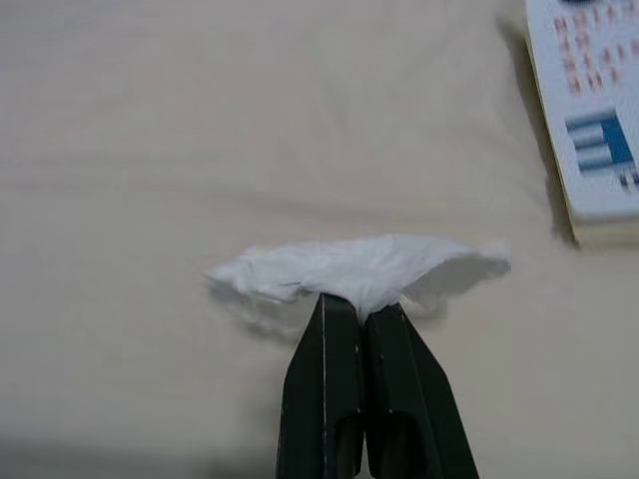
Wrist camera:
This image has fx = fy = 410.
Need depth of the crumpled white tissue @ (349, 269) from the camera. I need it in centimetres.
10.5cm
Give the depth of the point at (449, 57) relative to the camera. I need it in centimetres.
32.4cm
Does the point at (319, 156) lie beyond 10cm of the camera? Return a boolean.
true
Identify whichever of the point at (554, 260) and the point at (618, 45) lies farther from the camera.
the point at (618, 45)
Could you work out the distance between the crumpled white tissue @ (349, 269) and the point at (105, 435)? I need it in centimetres.
15.1cm
Tell me the distance from the viewpoint to the point at (187, 76). I need it in centimetres.
31.9cm
Tell me the distance from the camera to the point at (105, 435). I need it in centimetres.
18.0cm
Camera distance of the point at (572, 241)? I need it in centimetres.
22.3cm
